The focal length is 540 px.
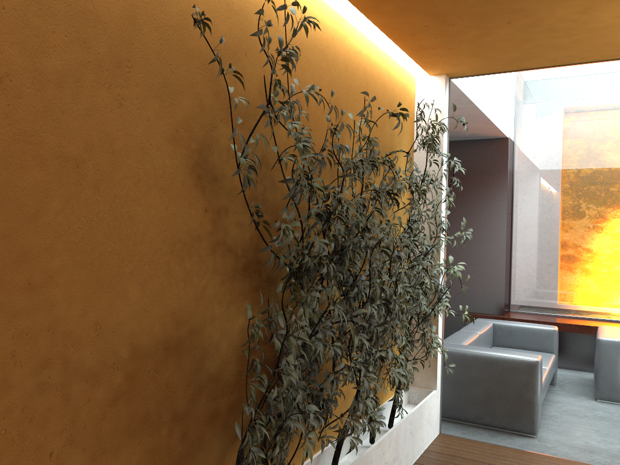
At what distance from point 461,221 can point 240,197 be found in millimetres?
5624

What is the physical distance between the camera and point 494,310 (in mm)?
7265

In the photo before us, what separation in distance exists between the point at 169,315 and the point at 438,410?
3136mm

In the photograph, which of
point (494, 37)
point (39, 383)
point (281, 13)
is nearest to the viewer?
point (39, 383)

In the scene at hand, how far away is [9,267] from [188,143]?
842mm

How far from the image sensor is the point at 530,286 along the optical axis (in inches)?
295

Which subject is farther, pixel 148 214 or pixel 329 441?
pixel 329 441

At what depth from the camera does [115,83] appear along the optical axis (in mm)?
1787

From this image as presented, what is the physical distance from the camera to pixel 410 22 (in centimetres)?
334

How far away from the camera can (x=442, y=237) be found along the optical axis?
162 inches

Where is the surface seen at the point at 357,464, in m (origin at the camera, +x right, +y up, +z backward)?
(0.27, -1.30, -3.01)

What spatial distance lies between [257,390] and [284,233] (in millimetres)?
883

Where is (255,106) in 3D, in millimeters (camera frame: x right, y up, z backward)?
(-254, 586, -2491)

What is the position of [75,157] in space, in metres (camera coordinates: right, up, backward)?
(-0.72, 0.23, -1.66)

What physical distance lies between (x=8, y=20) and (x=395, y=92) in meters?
3.06

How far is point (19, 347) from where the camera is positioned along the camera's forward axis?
4.97ft

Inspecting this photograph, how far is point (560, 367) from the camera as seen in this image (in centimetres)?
687

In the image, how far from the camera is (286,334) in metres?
1.95

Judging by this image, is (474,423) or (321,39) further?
(474,423)

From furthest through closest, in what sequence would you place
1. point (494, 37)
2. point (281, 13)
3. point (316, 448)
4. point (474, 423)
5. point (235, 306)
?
point (474, 423) > point (494, 37) > point (316, 448) > point (281, 13) > point (235, 306)

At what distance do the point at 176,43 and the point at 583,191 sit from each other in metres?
6.62

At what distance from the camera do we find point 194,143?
7.00 feet

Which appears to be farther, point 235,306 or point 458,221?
point 458,221
